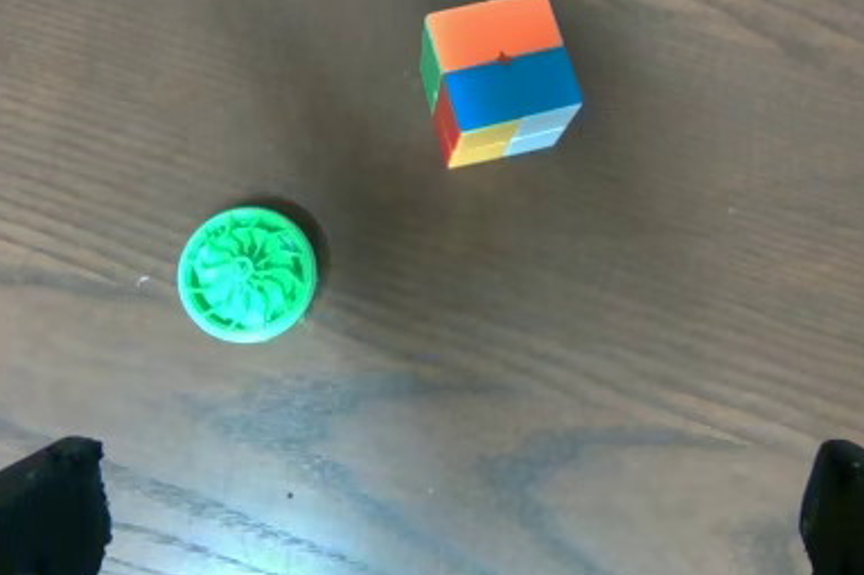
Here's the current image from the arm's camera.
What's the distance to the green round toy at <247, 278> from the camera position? 27.6 centimetres, roughly.
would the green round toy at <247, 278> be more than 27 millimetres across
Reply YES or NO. YES.
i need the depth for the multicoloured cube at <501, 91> 27.4 centimetres from the camera.
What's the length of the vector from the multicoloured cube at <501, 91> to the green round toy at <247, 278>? About 11.8 centimetres.
